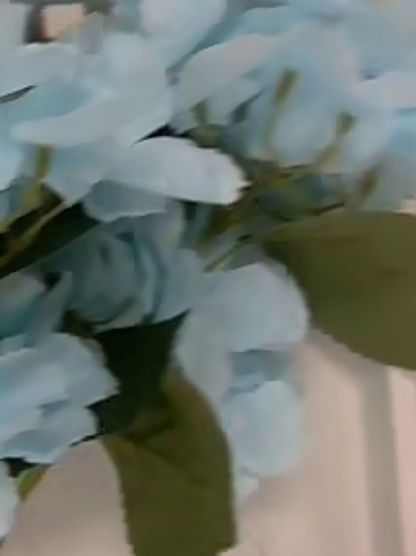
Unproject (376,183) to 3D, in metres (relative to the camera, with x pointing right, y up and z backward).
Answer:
(0.062, 0.035, -0.289)

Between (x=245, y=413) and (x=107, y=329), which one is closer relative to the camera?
(x=107, y=329)

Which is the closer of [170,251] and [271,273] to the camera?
[170,251]

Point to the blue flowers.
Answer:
(90, 228)

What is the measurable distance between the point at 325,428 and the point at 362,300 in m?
0.090

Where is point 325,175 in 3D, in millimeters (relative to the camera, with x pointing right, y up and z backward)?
(43, 37, -284)

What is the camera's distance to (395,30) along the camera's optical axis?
27.0cm

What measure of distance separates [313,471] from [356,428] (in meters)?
0.028

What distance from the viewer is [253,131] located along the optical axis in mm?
259

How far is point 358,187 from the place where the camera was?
0.949 ft

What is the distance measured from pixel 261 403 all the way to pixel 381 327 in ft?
0.176

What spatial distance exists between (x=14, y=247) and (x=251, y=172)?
95 mm

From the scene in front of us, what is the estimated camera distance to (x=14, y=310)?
230mm

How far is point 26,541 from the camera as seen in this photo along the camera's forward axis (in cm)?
33.1

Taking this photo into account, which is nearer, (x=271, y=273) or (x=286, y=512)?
(x=271, y=273)

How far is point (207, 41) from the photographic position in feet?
0.804

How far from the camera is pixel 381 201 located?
298mm

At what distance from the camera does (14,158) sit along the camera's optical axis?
200 millimetres
